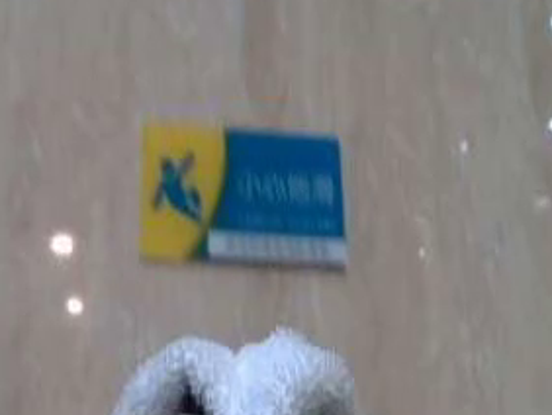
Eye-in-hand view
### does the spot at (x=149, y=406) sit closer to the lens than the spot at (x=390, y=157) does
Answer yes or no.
Yes

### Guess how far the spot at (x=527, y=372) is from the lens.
About 41.1 cm

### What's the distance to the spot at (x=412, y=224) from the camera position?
About 41.5 cm

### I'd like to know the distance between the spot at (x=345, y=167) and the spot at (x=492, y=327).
About 11.7 cm

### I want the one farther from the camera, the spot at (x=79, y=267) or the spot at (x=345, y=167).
The spot at (x=345, y=167)

